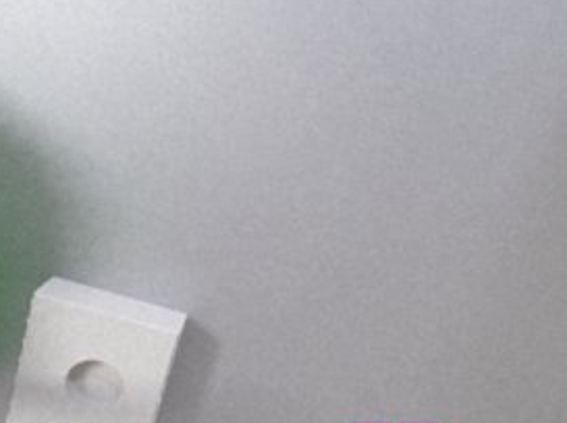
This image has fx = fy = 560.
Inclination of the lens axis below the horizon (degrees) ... 78 degrees
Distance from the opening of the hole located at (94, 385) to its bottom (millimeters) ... 7 millimetres
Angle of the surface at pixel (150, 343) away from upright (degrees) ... 90 degrees
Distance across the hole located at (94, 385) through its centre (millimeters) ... 23 millimetres
